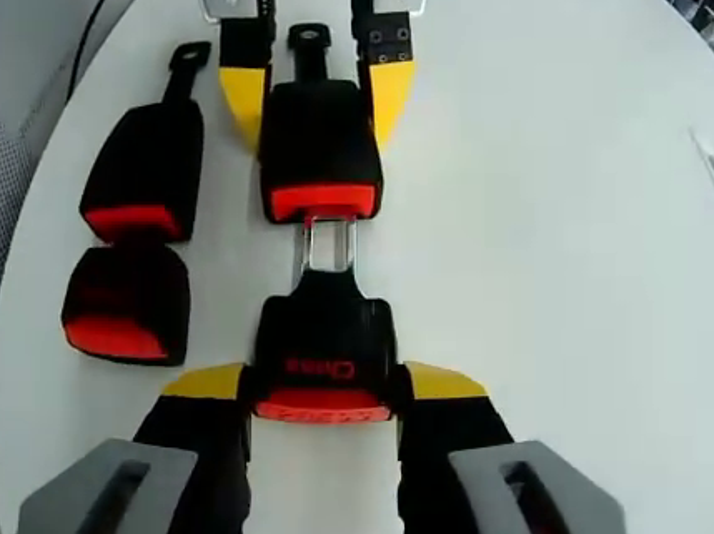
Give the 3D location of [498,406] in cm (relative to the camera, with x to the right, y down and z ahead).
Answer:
(6.2, 6.1, 13.6)

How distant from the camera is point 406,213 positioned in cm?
16.3

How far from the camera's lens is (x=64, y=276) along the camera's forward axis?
0.130 m

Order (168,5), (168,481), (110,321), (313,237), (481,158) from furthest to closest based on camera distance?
(168,5), (481,158), (313,237), (110,321), (168,481)

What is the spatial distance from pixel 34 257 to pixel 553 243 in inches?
10.95

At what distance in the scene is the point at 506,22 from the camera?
9.92 inches

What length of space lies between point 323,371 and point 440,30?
0.852 ft

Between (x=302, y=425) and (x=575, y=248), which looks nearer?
(x=302, y=425)

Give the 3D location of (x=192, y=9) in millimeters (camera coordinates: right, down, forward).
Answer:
(-136, -219, 217)

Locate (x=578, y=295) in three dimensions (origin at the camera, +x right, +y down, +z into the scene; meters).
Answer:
(0.117, 0.018, 0.159)

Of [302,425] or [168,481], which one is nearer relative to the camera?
[168,481]

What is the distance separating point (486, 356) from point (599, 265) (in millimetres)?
94

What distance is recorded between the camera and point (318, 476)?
0.118 meters

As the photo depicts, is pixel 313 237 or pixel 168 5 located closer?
pixel 313 237

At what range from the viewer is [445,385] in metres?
0.097

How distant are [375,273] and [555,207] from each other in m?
0.114

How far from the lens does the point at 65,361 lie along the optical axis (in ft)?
0.382

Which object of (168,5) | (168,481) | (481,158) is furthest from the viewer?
(168,5)

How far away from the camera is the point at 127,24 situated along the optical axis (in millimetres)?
207

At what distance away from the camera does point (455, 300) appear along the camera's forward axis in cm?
15.1

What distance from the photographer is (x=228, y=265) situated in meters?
0.144

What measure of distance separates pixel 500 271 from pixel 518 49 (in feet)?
0.694

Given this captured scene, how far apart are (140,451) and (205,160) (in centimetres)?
14.4
